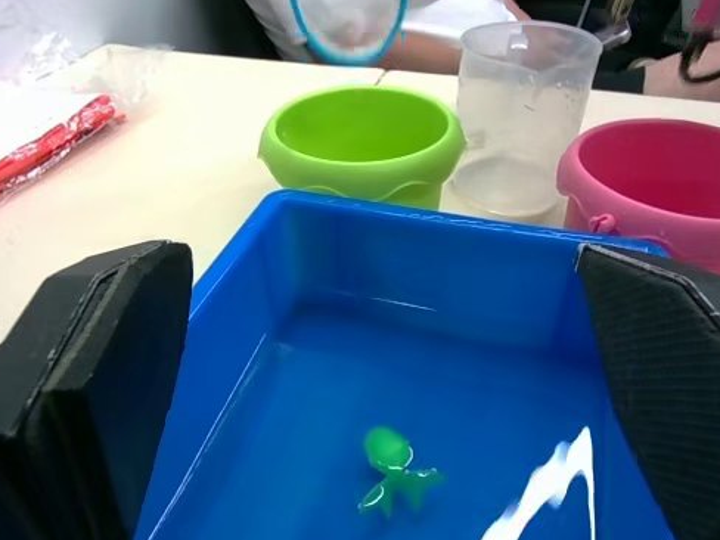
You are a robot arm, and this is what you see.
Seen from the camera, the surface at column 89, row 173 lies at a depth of 0.50 meters.
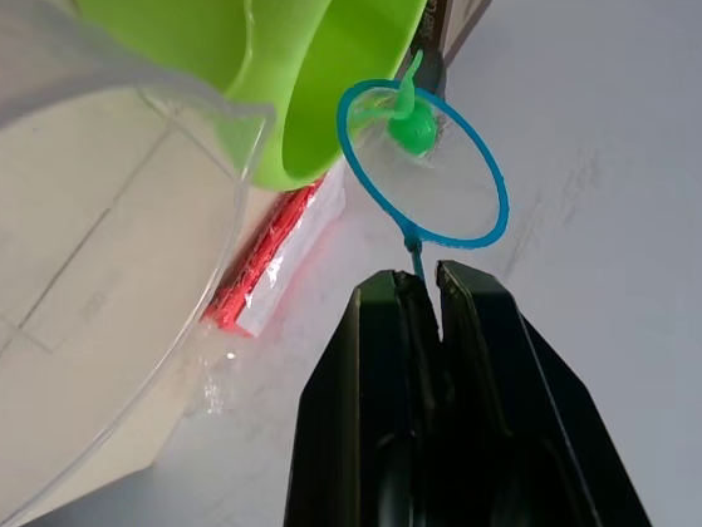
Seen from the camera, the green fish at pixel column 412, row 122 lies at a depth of 0.18 meters.
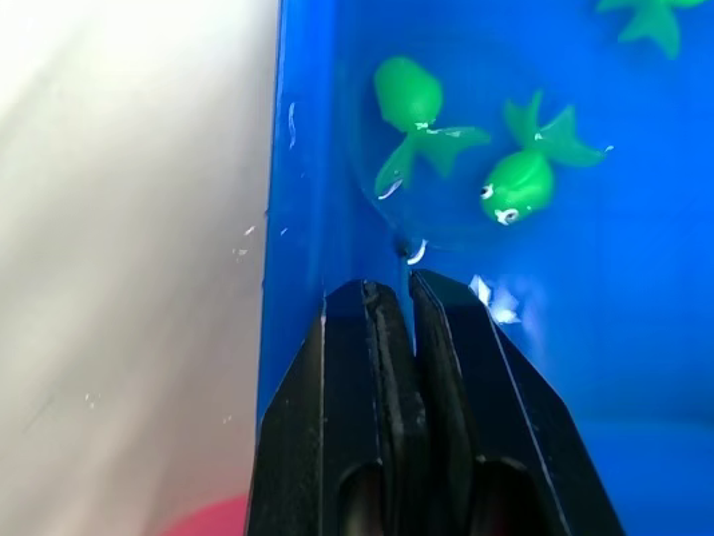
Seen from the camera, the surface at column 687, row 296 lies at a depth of 0.16 meters.
